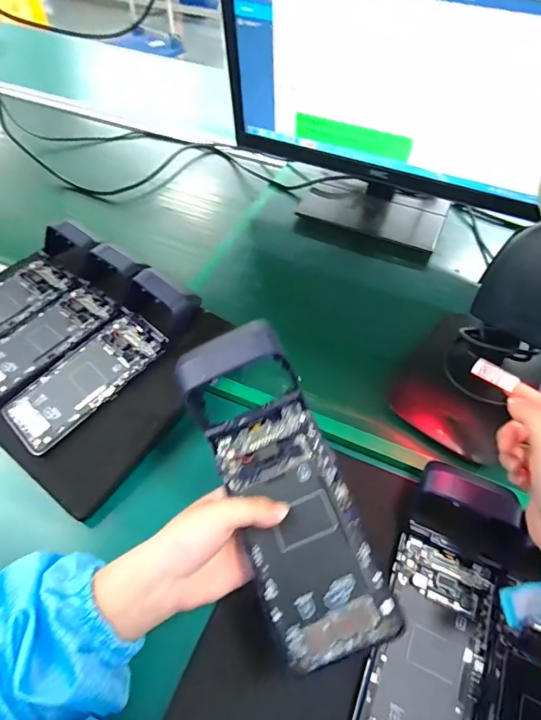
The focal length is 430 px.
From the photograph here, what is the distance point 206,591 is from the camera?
28.8 cm

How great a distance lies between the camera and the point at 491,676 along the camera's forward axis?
314mm

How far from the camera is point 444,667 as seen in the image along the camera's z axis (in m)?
0.316

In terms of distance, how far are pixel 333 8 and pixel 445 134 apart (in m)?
0.202

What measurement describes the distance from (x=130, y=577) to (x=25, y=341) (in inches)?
12.57

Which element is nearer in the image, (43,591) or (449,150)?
(43,591)

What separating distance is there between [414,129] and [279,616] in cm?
57.6

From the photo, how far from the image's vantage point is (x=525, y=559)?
34.1 cm

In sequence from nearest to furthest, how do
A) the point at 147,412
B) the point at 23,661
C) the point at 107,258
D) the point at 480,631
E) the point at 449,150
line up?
1. the point at 23,661
2. the point at 480,631
3. the point at 147,412
4. the point at 107,258
5. the point at 449,150

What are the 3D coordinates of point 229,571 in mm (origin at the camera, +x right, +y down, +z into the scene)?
(-29, 146, 294)

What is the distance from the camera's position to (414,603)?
1.109ft

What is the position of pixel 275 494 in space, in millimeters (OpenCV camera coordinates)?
(3, 94, 298)

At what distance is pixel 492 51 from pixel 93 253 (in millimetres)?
527

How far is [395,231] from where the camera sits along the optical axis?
674mm

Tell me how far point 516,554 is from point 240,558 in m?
0.227

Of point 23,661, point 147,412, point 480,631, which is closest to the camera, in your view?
point 23,661

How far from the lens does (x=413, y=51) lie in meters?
0.513

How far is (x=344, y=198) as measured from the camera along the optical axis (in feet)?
2.203

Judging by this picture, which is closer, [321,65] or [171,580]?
[171,580]

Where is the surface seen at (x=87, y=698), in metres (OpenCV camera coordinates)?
(-0.109, 0.202, 0.254)

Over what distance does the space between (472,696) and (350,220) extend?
59.4 centimetres

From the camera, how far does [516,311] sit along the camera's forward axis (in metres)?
0.272

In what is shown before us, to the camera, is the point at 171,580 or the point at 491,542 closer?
the point at 171,580
